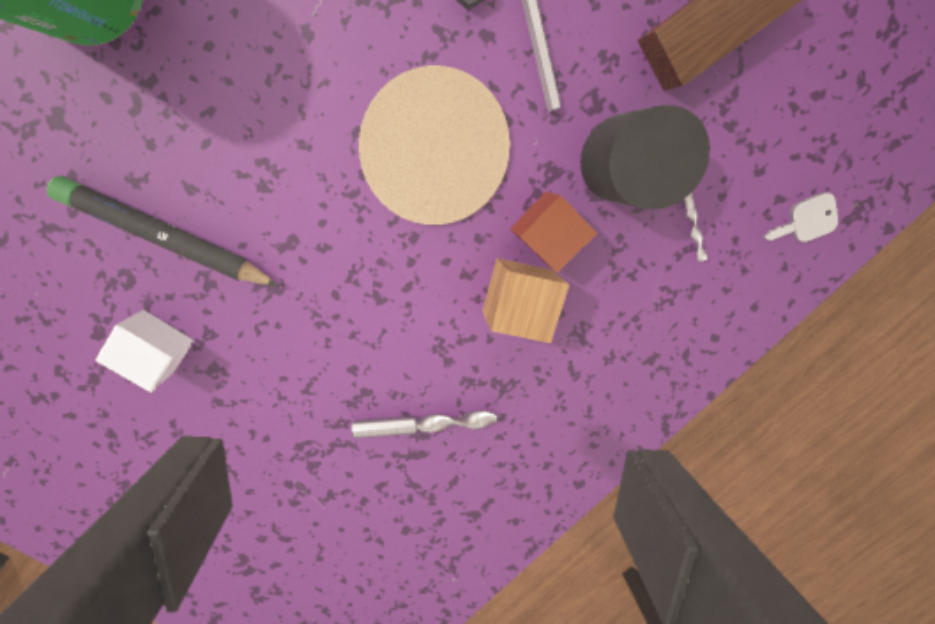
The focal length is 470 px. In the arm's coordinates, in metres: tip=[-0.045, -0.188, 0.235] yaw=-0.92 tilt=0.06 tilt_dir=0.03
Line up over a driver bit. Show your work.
Driver bit: at (539, 48)
Going straight down, the gripper lands at: (418, 278)
Gap right in the picture ≈ 0.065 m
Gap up in the picture ≈ 0.134 m
Picture right, in the arm's axes = (cos(yaw), sin(yaw)) = (cos(-0.92), sin(-0.92)) = (0.606, -0.796)
Picture up, in the arm's axes = (-sin(yaw), cos(yaw)) = (0.796, 0.606)
Move = gap right × picture right + gap up × picture up = 0.065 × (0.606, -0.796) + 0.134 × (0.796, 0.606) = (0.146, 0.029) m
New position = tip + move = (-0.045, -0.188) + (0.146, 0.029) = (0.101, -0.159) m
Length of the move = √(0.146² + 0.029²) = 0.149 m
Lined up before moving (within 0.02 m)? 0.149 ≥ 0.02, so no
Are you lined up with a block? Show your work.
Block: at (144, 350)
Going straight down, the gripper lands at: (418, 278)
Gap right in the picture ≈ -0.165 m
Gap up in the picture ≈ -0.039 m
Picture right, in the arm's axes = (cos(yaw), sin(yaw)) = (cos(-0.92), sin(-0.92)) = (0.606, -0.796)
Picture up, in the arm's axes = (-sin(yaw), cos(yaw)) = (0.796, 0.606)
Move = gap right × picture right + gap up × picture up = -0.165 × (0.606, -0.796) + (-0.039) × (0.796, 0.606) = (-0.131, 0.108) m
New position = tip + move = (-0.045, -0.188) + (-0.131, 0.108) = (-0.176, -0.080) m
Length of the move = √((-0.131)² + 0.108²) = 0.170 m
Lined up (within 0.02 m)? 0.170 ≥ 0.02, so no
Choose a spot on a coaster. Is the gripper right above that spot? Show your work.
Coaster: at (433, 145)
Going straight down, the gripper lands at: (418, 278)
Gap right in the picture ≈ 0.007 m
Gap up in the picture ≈ 0.082 m
Picture right, in the arm's axes = (cos(yaw), sin(yaw)) = (cos(-0.92), sin(-0.92)) = (0.606, -0.796)
Picture up, in the arm's axes = (-sin(yaw), cos(yaw)) = (0.796, 0.606)
Move = gap right × picture right + gap up × picture up = 0.007 × (0.606, -0.796) + 0.082 × (0.796, 0.606) = (0.070, 0.044) m
New position = tip + move = (-0.045, -0.188) + (0.070, 0.044) = (0.025, -0.144) m
Length of the move = √(0.070² + 0.044²) = 0.083 m
Lined up (within 0.02 m)? 0.083 ≥ 0.02, so no
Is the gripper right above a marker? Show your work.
Marker: at (154, 230)
Going straight down, the gripper lands at: (418, 278)
Gap right in the picture ≈ -0.158 m
Gap up in the picture ≈ 0.031 m
Picture right, in the arm's axes = (cos(yaw), sin(yaw)) = (cos(-0.92), sin(-0.92)) = (0.606, -0.796)
Picture up, in the arm's axes = (-sin(yaw), cos(yaw)) = (0.796, 0.606)
Move = gap right × picture right + gap up × picture up = -0.158 × (0.606, -0.796) + 0.031 × (0.796, 0.606) = (-0.071, 0.145) m
New position = tip + move = (-0.045, -0.188) + (-0.071, 0.145) = (-0.116, -0.043) m
Length of the move = √((-0.071)² + 0.145²) = 0.161 m
Lined up (within 0.02 m)? 0.161 ≥ 0.02, so no
